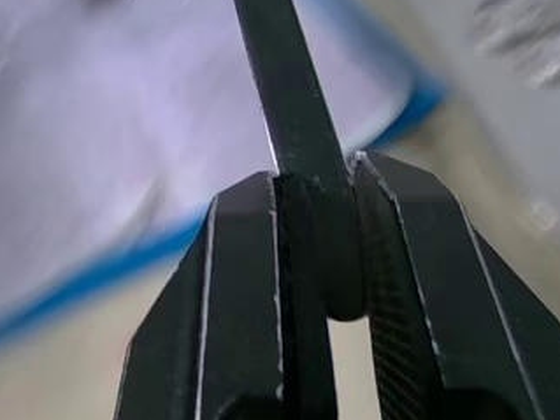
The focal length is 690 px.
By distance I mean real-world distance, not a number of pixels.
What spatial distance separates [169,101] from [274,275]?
16.0cm

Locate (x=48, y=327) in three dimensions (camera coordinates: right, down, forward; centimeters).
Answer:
(-6.2, 3.1, 18.4)

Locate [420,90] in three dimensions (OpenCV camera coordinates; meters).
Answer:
(0.047, -0.040, 0.230)

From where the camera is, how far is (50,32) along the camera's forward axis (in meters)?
0.229

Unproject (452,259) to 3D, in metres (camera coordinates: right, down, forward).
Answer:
(0.017, 0.005, 0.070)

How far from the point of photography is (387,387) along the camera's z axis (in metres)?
0.076

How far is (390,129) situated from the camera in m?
0.220

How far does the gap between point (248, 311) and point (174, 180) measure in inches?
5.68

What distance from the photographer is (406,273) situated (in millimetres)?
70

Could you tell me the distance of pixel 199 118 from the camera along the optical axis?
0.711ft

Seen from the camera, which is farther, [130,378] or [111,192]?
[111,192]

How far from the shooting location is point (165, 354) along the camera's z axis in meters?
0.064

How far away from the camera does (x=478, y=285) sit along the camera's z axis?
0.068 metres

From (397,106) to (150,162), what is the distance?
0.268ft

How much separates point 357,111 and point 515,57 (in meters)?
0.069

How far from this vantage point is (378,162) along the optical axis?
3.73 inches

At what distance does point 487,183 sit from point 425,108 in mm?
32

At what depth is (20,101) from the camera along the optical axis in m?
0.215

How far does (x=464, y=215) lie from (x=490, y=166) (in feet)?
0.494
